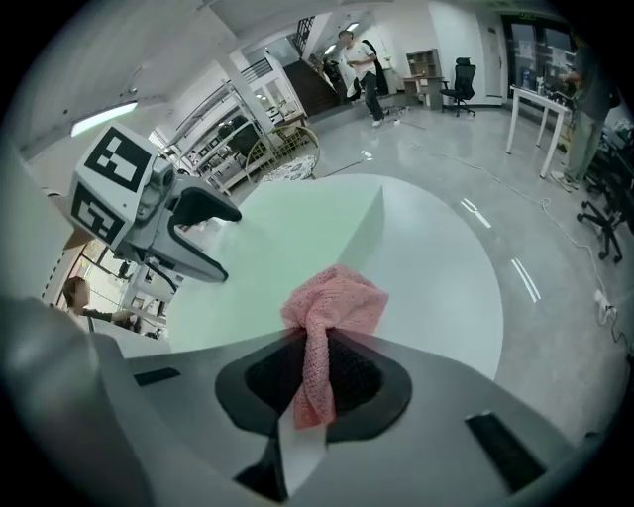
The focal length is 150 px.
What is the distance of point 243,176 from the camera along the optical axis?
9.413ft

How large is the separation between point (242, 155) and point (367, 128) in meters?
2.35

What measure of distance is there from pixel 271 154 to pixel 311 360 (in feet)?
11.04

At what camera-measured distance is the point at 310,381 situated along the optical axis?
0.09 m

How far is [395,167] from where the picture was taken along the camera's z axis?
1.22m

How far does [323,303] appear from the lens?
10.2 centimetres

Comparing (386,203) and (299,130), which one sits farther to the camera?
(299,130)

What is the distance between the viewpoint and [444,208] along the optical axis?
15.6cm

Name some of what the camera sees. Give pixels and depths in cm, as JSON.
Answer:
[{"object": "pink cloth", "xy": [331, 303], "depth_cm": 10.3}]

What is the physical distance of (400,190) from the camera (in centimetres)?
19.9

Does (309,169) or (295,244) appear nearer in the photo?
(295,244)

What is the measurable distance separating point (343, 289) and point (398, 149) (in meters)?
1.99

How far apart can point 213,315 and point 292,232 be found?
125mm

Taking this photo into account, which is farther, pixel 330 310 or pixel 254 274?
pixel 254 274

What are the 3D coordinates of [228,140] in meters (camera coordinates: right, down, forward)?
(-1.773, -2.297, 2.268)

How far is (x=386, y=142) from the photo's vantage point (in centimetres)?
156.0

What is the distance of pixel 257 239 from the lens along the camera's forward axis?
0.569 feet

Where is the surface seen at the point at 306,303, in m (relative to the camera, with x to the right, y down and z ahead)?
(-0.008, 0.034, 0.105)
